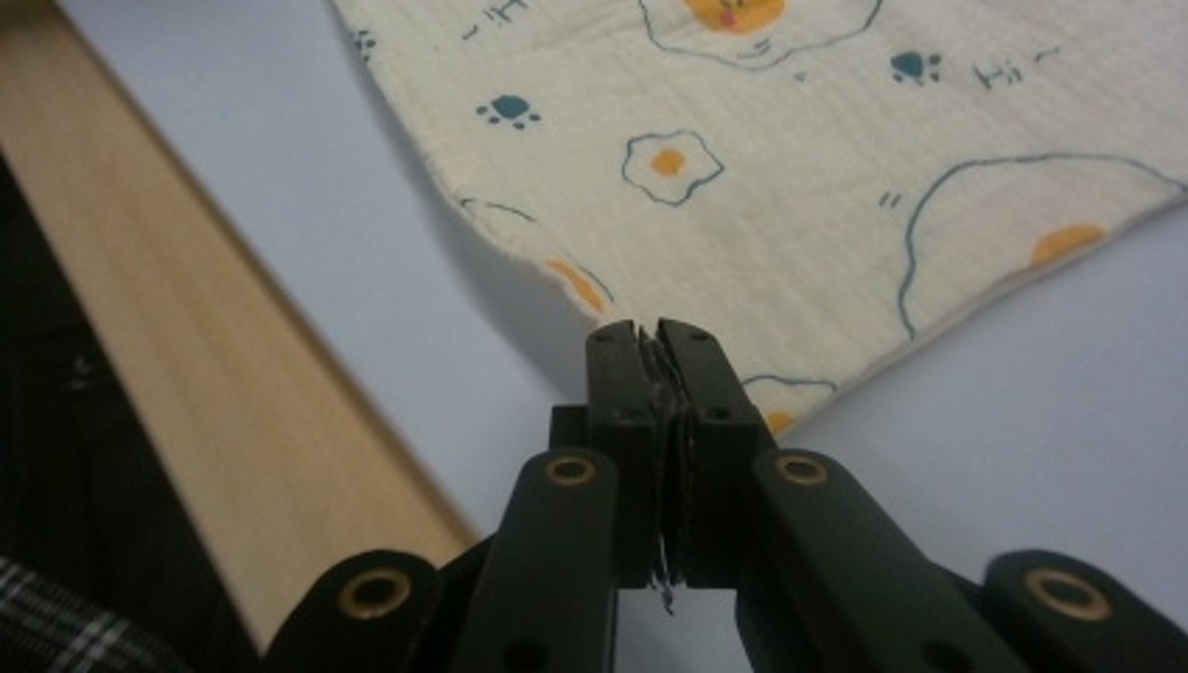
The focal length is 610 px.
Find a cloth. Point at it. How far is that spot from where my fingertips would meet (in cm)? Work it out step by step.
Where the fingertips would meet: at (641, 371), depth ≈ 11.2 cm
Cloth: at (783, 169), depth ≈ 17.8 cm
Forward = object depth − fingertip depth = 17.8 − 11.2 = 6.6 cm
Right of the fingertips ≈ 4.7 cm
Down from the fingertips ≈ -5.5 cm
Distance = √(forward² + right² + down²) = √(6.6² + 4.7² + (-5.5)²) = 9.8 cm
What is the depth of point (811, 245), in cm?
16.4
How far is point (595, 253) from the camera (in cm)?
16.8
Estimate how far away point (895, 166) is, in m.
0.177
